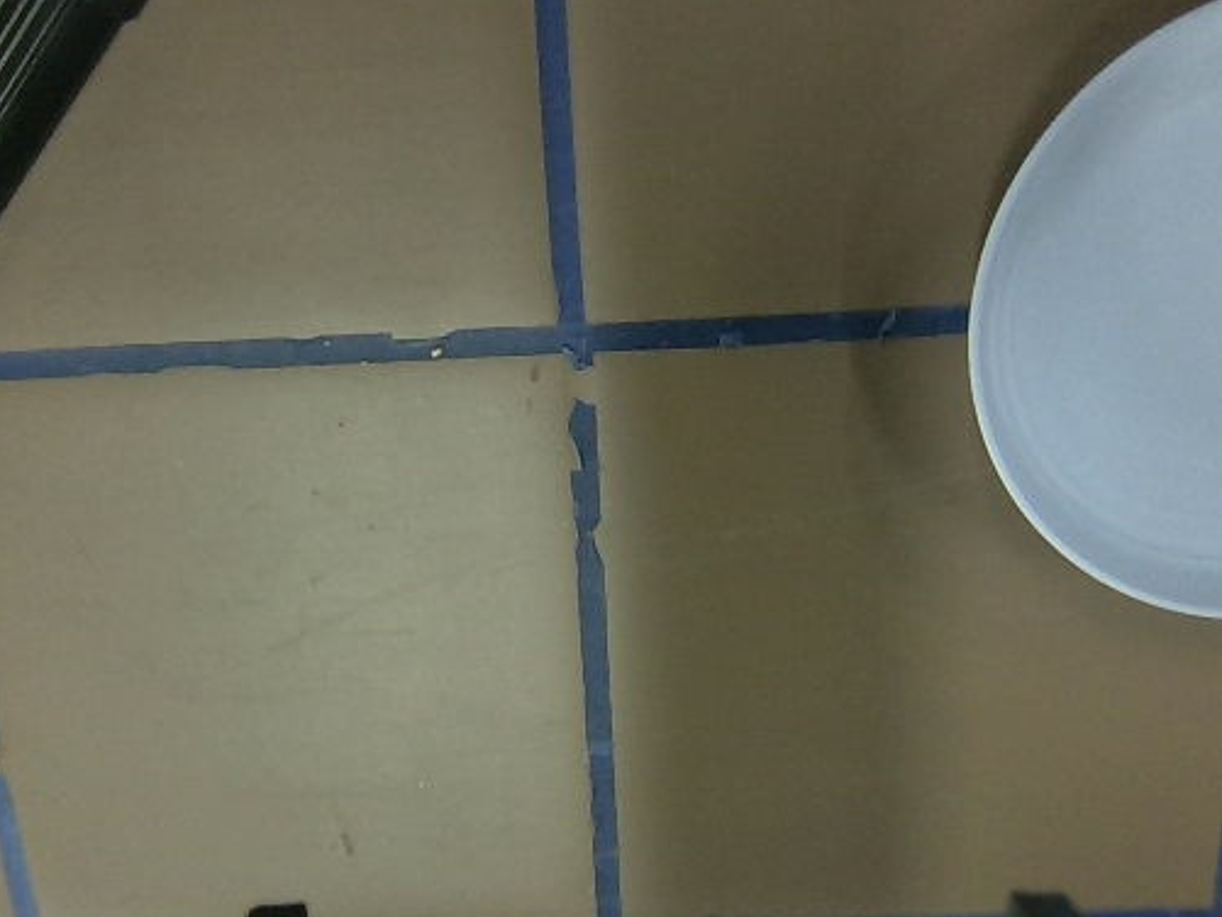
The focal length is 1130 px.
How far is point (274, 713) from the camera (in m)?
0.434
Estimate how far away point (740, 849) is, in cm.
44.2
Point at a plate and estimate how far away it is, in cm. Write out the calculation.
Location: (1152, 301)
Opposite edges: (1151, 37), (1151, 601)
Size in pixels = 601 - 37 = 564 px
Actual size ≈ 17.9 cm
Distance = focal length * actual size / size in pixels = 1130 * 17.9 / 564 = 35.9 cm
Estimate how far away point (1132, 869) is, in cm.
43.7
